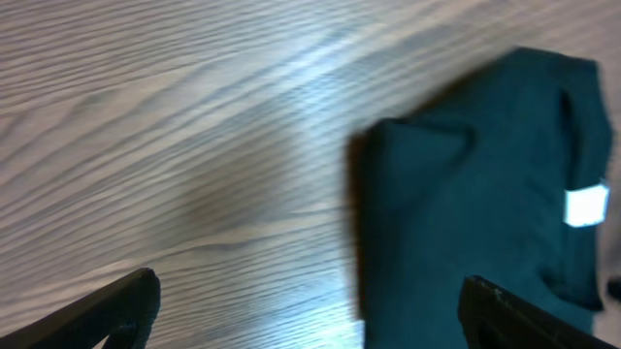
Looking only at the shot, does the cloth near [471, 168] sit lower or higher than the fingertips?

higher

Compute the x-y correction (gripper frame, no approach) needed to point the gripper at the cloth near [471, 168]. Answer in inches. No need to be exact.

5 to the right and 1 down

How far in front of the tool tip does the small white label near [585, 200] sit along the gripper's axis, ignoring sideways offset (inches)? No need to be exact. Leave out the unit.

6

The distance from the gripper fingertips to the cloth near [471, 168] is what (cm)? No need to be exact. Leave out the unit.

18

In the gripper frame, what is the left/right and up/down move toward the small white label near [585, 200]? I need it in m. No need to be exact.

0.22 to the right and 0.05 down

